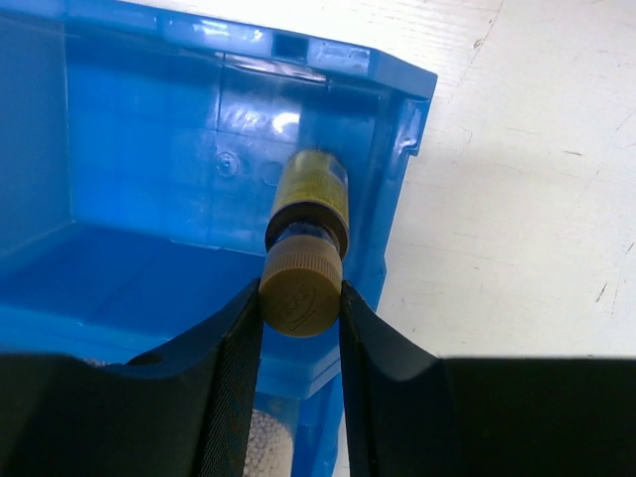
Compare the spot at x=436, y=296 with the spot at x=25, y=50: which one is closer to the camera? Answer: The spot at x=25, y=50
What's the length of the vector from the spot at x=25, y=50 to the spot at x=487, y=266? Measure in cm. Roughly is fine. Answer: 32 centimetres
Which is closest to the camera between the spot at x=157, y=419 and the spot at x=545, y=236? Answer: The spot at x=157, y=419
